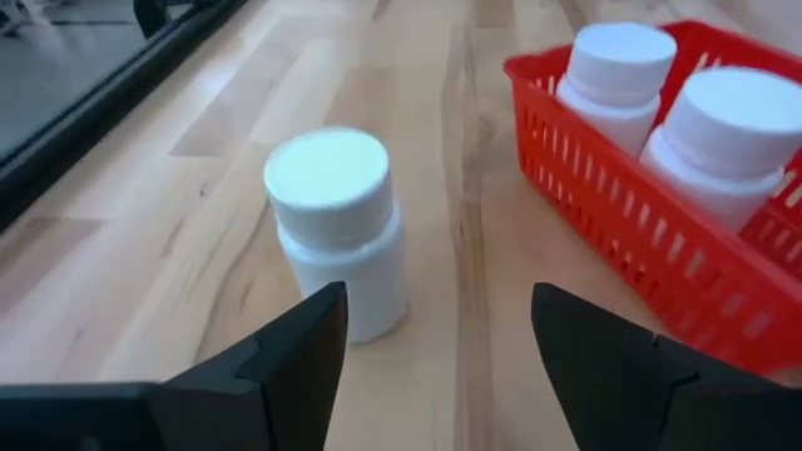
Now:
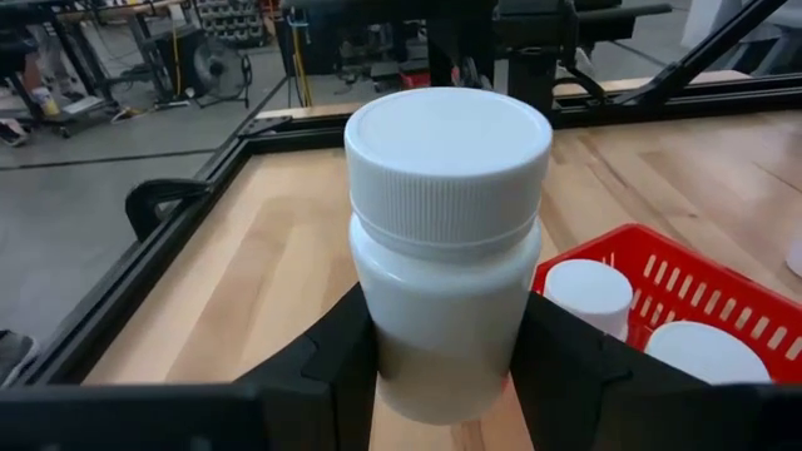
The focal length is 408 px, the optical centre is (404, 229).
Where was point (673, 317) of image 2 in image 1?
hidden
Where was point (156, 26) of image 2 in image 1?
out of view
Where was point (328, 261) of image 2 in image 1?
[343, 71]
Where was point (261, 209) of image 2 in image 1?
[277, 25]
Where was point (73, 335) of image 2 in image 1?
[79, 104]
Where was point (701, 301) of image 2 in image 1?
hidden
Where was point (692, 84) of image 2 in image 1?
out of view
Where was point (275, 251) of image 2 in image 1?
[287, 59]
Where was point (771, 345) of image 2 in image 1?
out of view
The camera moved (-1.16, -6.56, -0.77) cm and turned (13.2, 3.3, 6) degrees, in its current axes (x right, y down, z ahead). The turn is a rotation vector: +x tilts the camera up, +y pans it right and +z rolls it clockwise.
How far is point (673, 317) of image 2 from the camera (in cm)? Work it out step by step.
Match in image 1: hidden, so can't triangulate
Depth by eye ≈ 22.3 cm
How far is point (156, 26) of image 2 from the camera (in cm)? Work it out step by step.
Match in image 1: out of view, so can't triangulate
Depth by eye ≈ 361.7 cm
